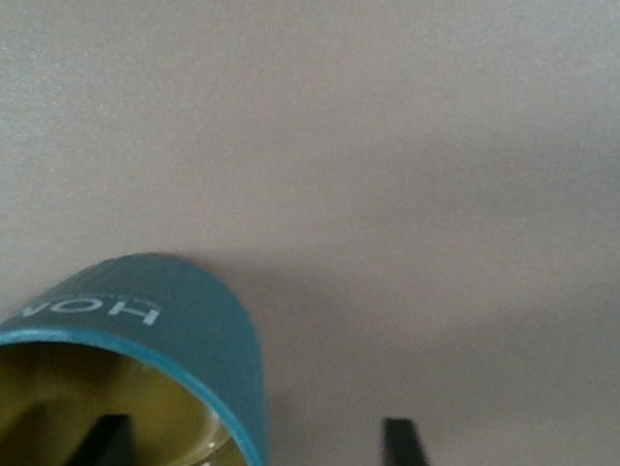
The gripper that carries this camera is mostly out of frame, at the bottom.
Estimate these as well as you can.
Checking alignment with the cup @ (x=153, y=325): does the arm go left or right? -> Left, judging by the image.
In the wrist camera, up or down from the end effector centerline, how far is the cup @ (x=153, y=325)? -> Go 39 millimetres up.
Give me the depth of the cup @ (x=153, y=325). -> 137 millimetres, roughly.
